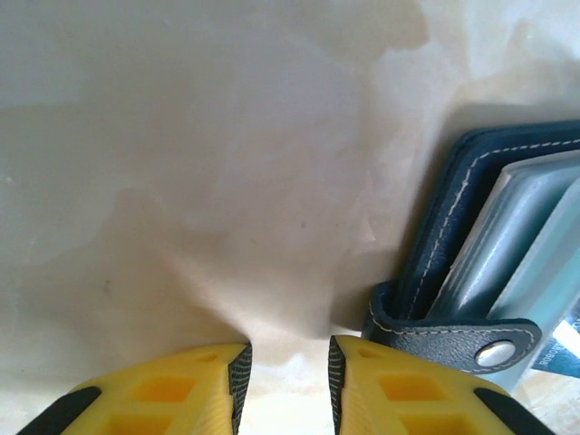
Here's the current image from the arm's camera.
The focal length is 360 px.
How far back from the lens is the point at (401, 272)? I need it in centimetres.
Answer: Approx. 8.7 centimetres.
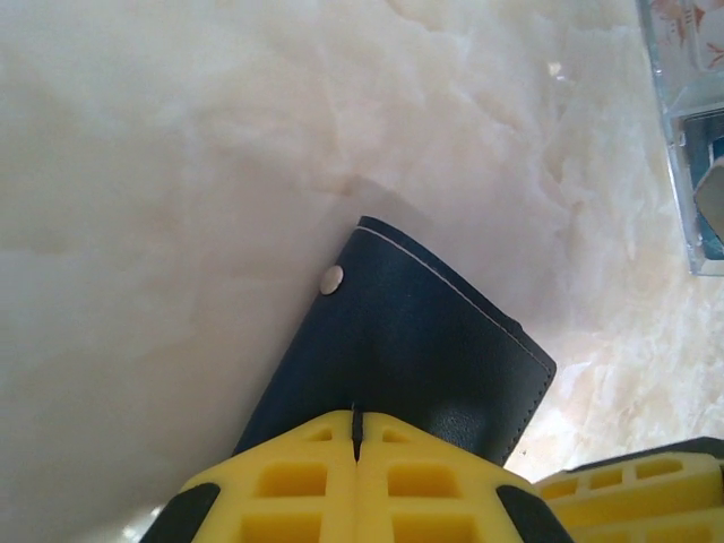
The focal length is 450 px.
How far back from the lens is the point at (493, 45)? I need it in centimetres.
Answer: Approx. 12.1 centimetres.
